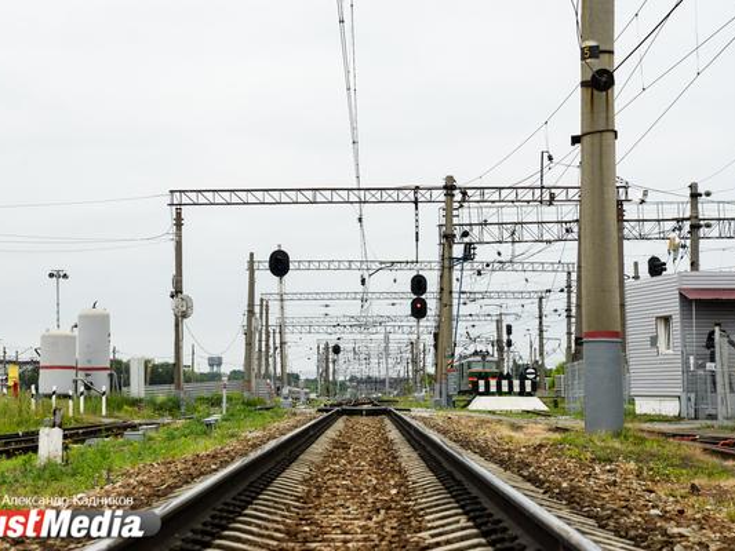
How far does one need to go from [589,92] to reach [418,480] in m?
9.10

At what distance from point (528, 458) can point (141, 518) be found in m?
8.85

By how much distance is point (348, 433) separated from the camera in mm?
21153

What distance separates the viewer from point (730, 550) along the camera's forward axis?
6.57m

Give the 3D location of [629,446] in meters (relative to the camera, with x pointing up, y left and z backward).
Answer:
(-2.56, -3.91, -15.14)

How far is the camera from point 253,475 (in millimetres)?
10258

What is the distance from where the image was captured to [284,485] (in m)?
10.1

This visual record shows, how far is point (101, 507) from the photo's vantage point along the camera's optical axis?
8266mm

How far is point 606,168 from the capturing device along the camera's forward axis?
675 inches

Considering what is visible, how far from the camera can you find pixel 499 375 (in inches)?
2198

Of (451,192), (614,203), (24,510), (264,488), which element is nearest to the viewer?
(24,510)

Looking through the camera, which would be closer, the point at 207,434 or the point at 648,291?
the point at 207,434

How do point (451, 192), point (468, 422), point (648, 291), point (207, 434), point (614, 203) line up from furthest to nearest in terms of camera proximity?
1. point (451, 192)
2. point (648, 291)
3. point (468, 422)
4. point (207, 434)
5. point (614, 203)

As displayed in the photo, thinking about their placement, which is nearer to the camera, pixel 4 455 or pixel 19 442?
pixel 4 455

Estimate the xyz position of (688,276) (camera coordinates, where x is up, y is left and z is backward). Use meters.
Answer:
(-0.02, -9.99, -31.62)

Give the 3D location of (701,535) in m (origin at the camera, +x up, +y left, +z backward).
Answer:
(-1.82, -2.34, -7.12)

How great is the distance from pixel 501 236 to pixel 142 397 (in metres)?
20.2

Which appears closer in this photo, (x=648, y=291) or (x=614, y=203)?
(x=614, y=203)

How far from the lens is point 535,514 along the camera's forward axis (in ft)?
20.6

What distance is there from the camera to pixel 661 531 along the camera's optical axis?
7.16m

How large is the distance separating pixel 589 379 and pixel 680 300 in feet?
52.6

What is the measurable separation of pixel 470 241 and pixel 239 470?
4315 centimetres

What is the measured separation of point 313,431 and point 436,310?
59.9 metres
